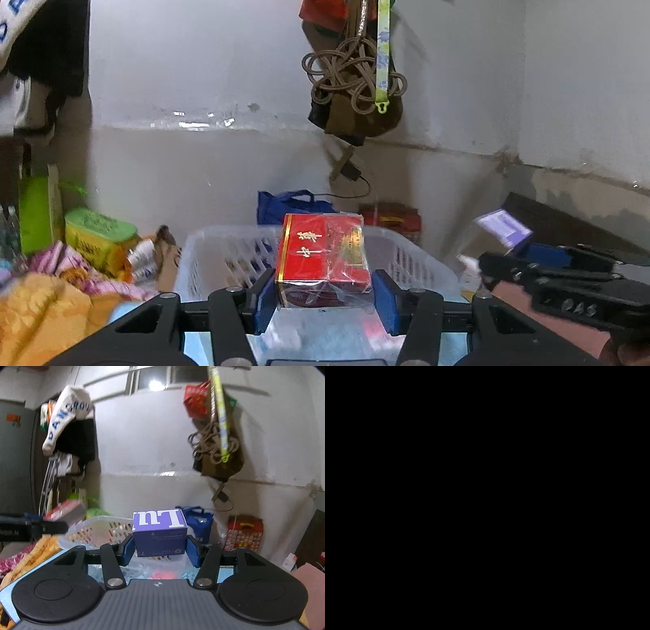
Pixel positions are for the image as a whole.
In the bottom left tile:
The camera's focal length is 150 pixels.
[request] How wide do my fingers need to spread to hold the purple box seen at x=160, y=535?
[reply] Best guess: 4.7cm.
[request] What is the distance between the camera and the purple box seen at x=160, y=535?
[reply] I'd say 12.7cm.
